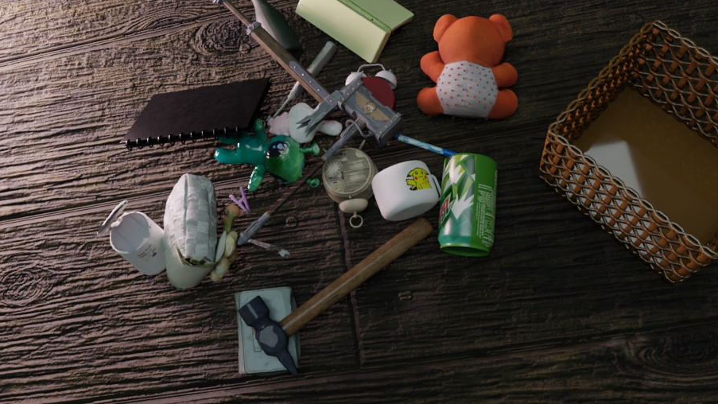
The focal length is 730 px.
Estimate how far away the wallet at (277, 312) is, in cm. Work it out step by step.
Edges: (267, 288), (267, 373)
Actual size across the line of sight ~ 13.3 cm
Size in pixels = 373 - 288 = 85 px
Distance = focal length * actual size / size in pixels = 730 * 13.3 / 85 = 114.2 cm
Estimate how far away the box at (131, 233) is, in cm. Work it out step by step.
Edges: (106, 218), (165, 268)
Actual size across the line of sight ~ 12.6 cm
Size in pixels = sqrt((165 - 106)**2 + (268 - 218)**2) = 77 px
Distance = focal length * actual size / size in pixels = 730 * 12.6 / 77 = 119.5 cm
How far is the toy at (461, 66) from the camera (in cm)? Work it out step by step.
Edges: (469, 16), (470, 117)
Actual size across the line of sight ~ 16.7 cm
Size in pixels = sqrt((470 - 469)**2 + (117 - 16)**2) = 101 px
Distance = focal length * actual size / size in pixels = 730 * 16.7 / 101 = 120.7 cm
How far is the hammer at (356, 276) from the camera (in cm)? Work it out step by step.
Edges: (423, 218), (282, 365)
Actual size across the line of sight ~ 31.2 cm
Size in pixels = sqrt((423 - 282)**2 + (365 - 218)**2) = 204 px
Distance = focal length * actual size / size in pixels = 730 * 31.2 / 204 = 111.6 cm
